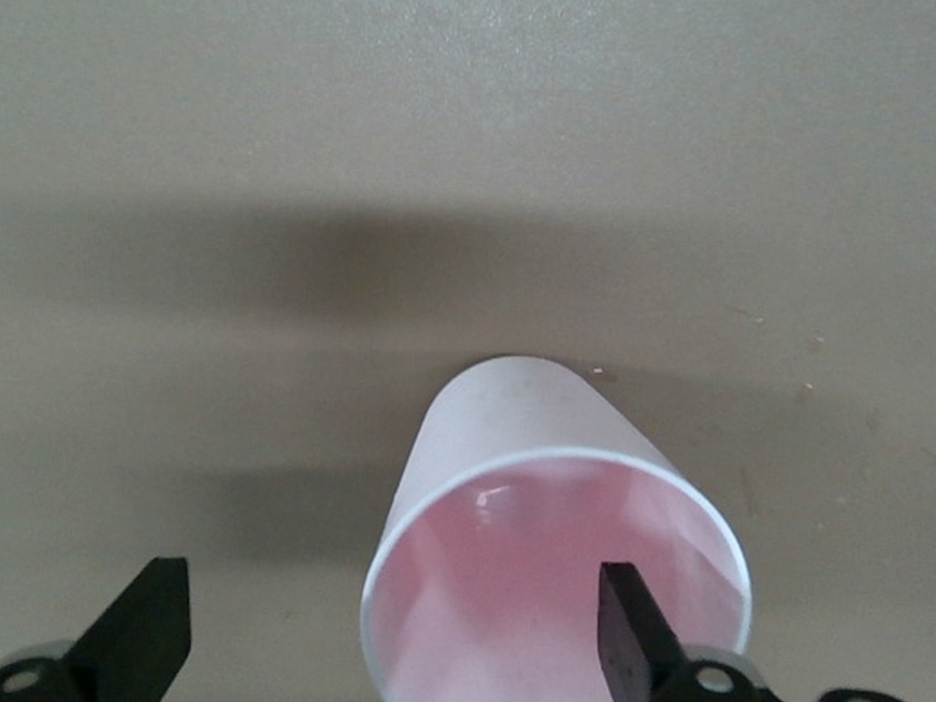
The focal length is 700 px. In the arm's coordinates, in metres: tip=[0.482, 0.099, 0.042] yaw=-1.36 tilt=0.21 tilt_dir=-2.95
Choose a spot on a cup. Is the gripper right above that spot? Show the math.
Cup: pixel (530, 485)
Where the gripper would land: (397, 577)
Offset right in the image ≈ 0.039 m
Offset up in the image ≈ -0.006 m (as if seen from straight overhead; perspective puts the point's pixel above the landing spot)
Image right, in the arm's axes = (cos(yaw), sin(yaw)) = (cos(-1.36), sin(-1.36)) = (0.209, -0.978)
Image up, in the arm's axes = (-sin(yaw), cos(yaw)) = (0.978, 0.209)
Move = offset right × image right + offset up × image up = 0.039 × (0.209, -0.978) + (-0.006) × (0.978, 0.209) = (0.002, -0.039) m
New position = tip + move = (0.482, 0.099) + (0.002, -0.039) = (0.484, 0.060) m
Distance to move = √(0.002² + (-0.039)²) = 0.039 m
Lined up (within 0.02 m)? 0.039 ≥ 0.02, so no
